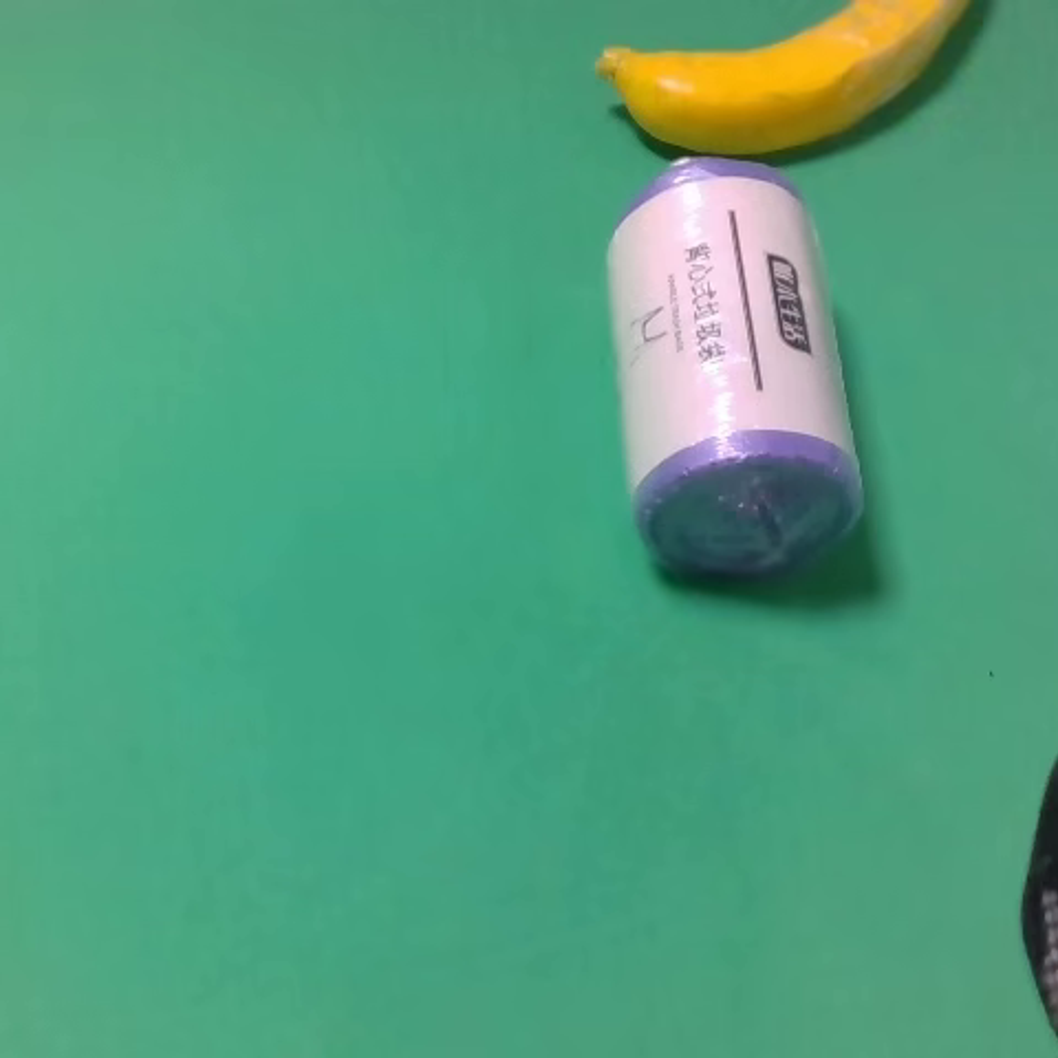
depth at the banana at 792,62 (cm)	48
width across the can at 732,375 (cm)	6
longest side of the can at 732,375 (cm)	13
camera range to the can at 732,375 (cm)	37
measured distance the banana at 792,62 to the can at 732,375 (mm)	173
